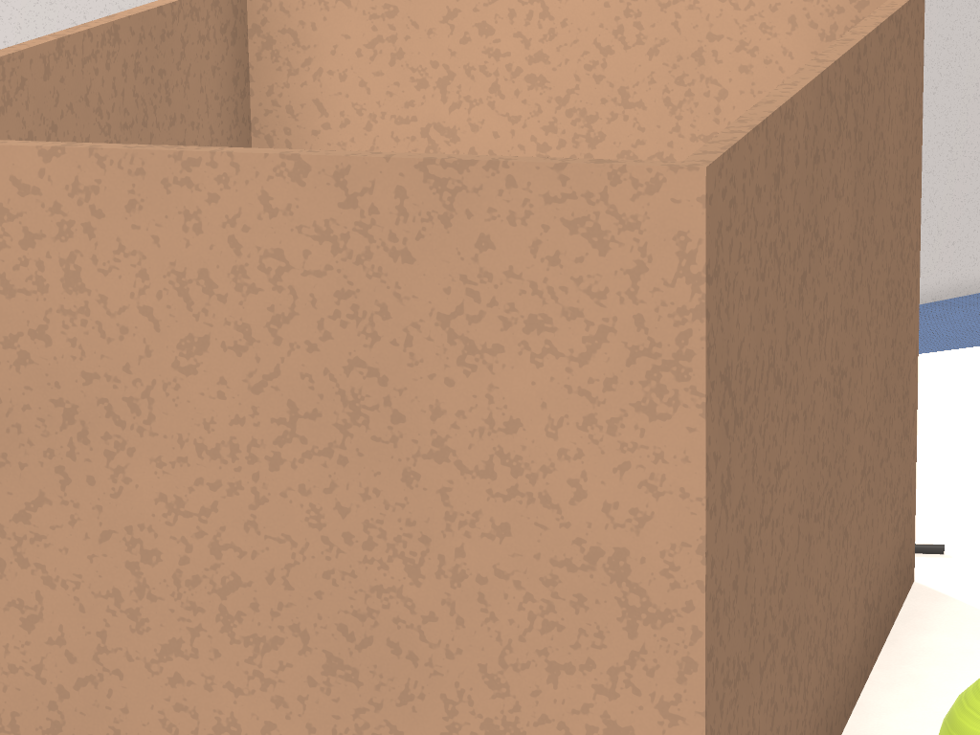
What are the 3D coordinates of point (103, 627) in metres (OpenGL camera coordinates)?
(-0.101, -0.068, -0.790)

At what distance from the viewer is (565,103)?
1112mm

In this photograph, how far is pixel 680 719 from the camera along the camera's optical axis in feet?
2.468

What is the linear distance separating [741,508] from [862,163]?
20.5cm

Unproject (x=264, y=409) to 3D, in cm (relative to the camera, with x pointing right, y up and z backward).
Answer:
(-5.7, -1.0, -76.4)

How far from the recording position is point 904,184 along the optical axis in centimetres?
104.8

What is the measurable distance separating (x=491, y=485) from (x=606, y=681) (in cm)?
5.7

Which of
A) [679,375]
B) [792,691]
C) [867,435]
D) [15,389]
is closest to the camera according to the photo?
[679,375]

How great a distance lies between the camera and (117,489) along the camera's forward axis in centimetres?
78.0

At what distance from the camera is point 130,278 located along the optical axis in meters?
0.765

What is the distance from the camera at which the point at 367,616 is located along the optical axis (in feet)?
2.523

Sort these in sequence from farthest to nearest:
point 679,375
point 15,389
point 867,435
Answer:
1. point 867,435
2. point 15,389
3. point 679,375

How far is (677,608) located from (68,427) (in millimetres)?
164

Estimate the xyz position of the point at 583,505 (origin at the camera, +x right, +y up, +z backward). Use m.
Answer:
(0.023, -0.034, -0.746)

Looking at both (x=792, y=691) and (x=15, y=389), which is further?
(x=792, y=691)

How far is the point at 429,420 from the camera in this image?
29.61 inches

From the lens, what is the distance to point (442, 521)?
757mm

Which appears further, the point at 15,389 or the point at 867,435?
the point at 867,435

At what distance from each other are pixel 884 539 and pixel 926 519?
0.537 feet

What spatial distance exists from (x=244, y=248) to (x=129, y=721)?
0.436 ft

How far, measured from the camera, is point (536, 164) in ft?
2.393

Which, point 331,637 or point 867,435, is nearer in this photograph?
point 331,637

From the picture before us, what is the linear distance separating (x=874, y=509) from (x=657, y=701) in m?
0.279
